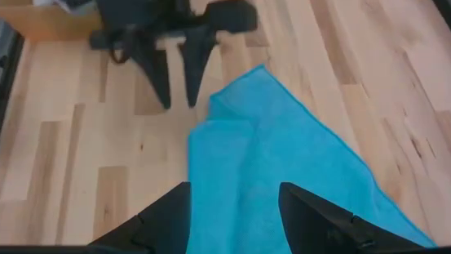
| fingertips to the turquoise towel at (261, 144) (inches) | 10.2 |
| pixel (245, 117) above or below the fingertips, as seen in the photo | above |
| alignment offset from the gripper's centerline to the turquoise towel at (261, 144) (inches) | 2.3 to the right, 2.7 down |
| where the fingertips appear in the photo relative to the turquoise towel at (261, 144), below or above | below |
